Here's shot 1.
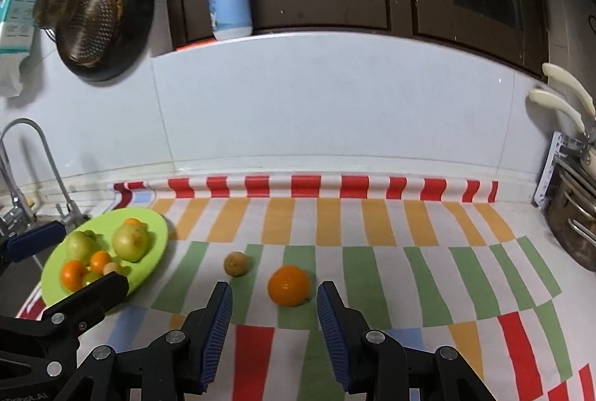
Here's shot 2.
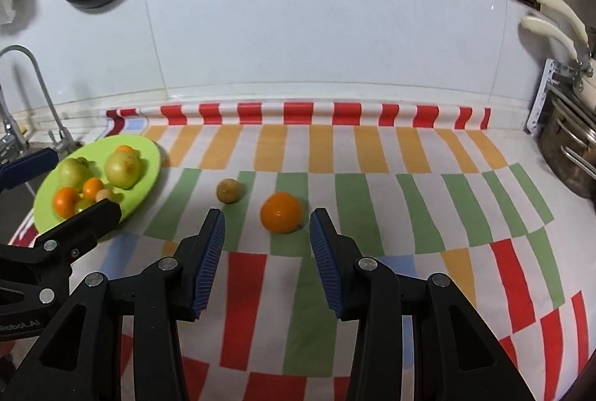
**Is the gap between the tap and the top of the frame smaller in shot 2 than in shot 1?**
yes

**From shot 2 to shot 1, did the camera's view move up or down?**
up

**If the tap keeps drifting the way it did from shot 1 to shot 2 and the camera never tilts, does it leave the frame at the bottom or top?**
top

